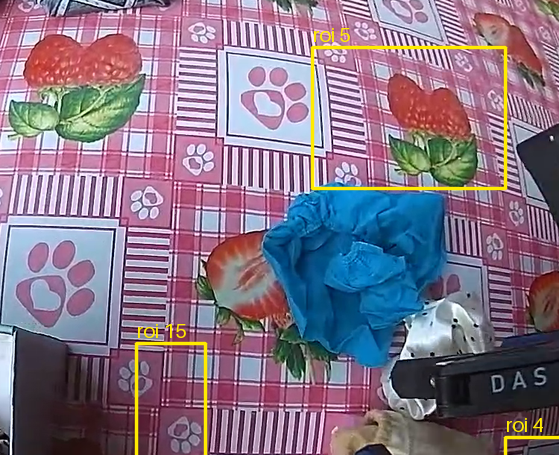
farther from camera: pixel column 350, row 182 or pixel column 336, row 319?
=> The farther one is pixel column 350, row 182.
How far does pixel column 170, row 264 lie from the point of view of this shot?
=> Somewhere near 243 millimetres.
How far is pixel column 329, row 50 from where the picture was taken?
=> Maybe 315 millimetres.
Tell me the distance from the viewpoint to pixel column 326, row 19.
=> It's 326 millimetres away.
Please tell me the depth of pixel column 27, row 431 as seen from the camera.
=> That's 133 millimetres.
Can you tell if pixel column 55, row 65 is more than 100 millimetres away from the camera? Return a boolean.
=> true
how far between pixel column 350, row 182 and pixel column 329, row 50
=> The distance is about 102 millimetres.
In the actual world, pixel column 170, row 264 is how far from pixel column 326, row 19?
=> Somewhere around 222 millimetres.
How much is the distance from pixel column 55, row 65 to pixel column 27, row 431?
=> Approximately 226 millimetres.
